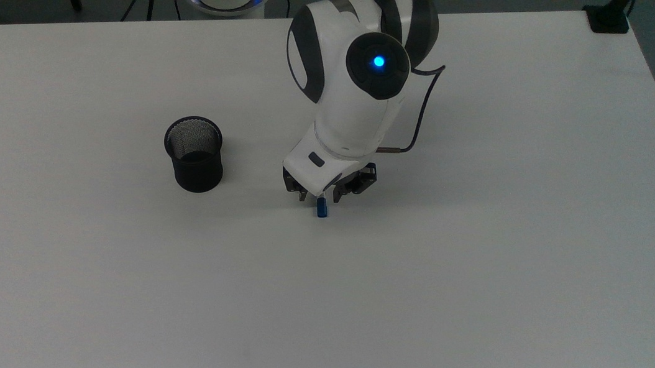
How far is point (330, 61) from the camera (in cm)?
59.9
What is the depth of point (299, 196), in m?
0.887
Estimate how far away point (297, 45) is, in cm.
63.0
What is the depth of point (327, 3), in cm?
63.6
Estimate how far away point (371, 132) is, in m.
0.620
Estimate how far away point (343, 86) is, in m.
0.576
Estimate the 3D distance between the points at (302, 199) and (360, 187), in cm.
9.9
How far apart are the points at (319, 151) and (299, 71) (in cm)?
10.1
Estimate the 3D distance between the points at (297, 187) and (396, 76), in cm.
31.0
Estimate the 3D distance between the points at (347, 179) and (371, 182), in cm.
7.8
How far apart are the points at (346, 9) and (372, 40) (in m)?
0.079
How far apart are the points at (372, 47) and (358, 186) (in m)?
0.298
